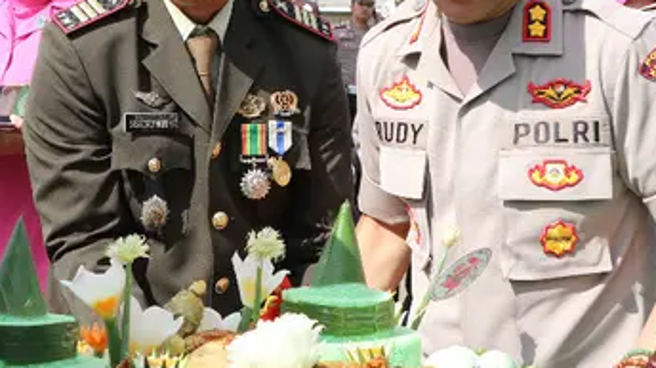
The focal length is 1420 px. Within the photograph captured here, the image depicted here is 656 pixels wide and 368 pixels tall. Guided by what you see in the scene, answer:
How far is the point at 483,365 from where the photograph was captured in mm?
2374

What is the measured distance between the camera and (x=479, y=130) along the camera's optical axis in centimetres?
268

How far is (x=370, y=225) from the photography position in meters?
2.96

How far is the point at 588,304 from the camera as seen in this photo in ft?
8.54

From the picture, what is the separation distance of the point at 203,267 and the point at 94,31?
60 centimetres

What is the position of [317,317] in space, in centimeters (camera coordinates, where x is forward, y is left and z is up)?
(241, 2, -23)

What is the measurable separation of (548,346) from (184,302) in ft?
2.19

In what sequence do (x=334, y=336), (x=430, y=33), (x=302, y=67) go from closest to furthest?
(x=334, y=336) → (x=430, y=33) → (x=302, y=67)

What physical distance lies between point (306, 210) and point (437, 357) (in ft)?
3.37

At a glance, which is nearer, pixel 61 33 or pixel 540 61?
pixel 540 61

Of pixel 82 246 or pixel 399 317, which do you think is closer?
pixel 399 317

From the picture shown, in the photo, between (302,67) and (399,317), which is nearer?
(399,317)

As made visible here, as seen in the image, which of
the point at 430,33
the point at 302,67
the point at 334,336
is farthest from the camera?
the point at 302,67

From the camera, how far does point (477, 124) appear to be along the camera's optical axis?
2.69m

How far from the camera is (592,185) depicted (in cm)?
259

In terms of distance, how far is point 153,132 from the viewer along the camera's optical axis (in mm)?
3151

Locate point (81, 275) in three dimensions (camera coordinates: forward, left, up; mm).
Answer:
(2375, 417, -155)

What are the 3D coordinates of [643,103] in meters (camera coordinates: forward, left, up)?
(2.59, -0.57, 0.14)

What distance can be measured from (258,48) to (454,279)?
1026 millimetres

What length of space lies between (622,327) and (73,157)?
1242 millimetres

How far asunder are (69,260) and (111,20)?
0.59m

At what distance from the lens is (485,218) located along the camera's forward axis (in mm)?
2668

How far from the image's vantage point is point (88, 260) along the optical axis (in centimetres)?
299
